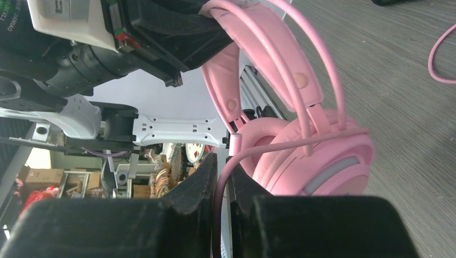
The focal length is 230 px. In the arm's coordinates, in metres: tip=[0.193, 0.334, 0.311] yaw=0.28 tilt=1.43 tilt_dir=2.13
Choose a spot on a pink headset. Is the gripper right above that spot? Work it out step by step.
Pink headset: at (306, 156)
Going straight down, the gripper lands at: (447, 188)
Offset right in the image ≈ 0.015 m, ignoring height (the point only appears left of the landing spot because of the viewpoint)
Offset up in the image ≈ 0.006 m
Image right, in the arm's axes = (cos(yaw), sin(yaw)) = (cos(0.28), sin(0.28)) = (0.961, 0.276)
Image up, in the arm's axes = (-sin(yaw), cos(yaw)) = (-0.276, 0.961)
Move = offset right × image right + offset up × image up = 0.015 × (0.961, 0.276) + 0.006 × (-0.276, 0.961) = (0.013, 0.010) m
Goal = tip + move = (0.193, 0.334) + (0.013, 0.010) = (0.206, 0.344) m
Distance to move = √(0.013² + 0.010²) = 0.016 m
Lined up (within 0.02 m)? 0.016 < 0.02, so yes
